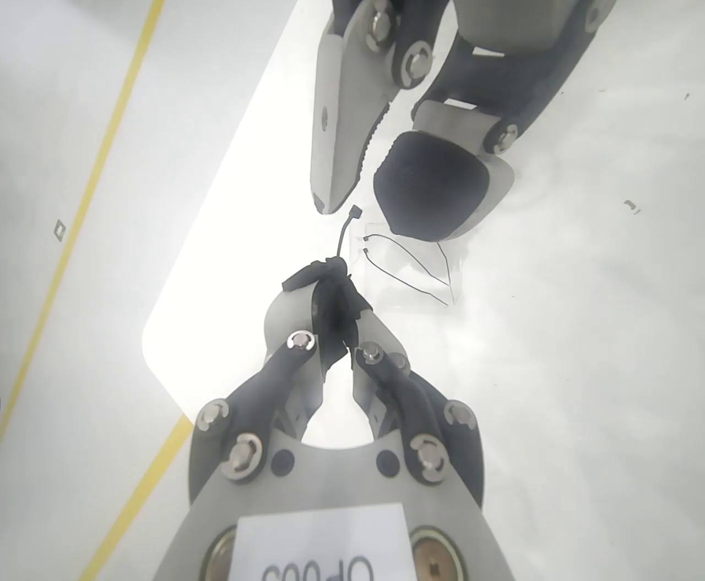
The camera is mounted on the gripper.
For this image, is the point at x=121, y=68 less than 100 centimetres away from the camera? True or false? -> false
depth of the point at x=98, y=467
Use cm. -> roughly 172.1 centimetres
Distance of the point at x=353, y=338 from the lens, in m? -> roughly 0.107 metres
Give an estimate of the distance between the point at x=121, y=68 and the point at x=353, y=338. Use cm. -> roughly 264.1 centimetres
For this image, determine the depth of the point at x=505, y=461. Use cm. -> roughly 21.7 centimetres
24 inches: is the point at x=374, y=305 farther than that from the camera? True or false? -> false
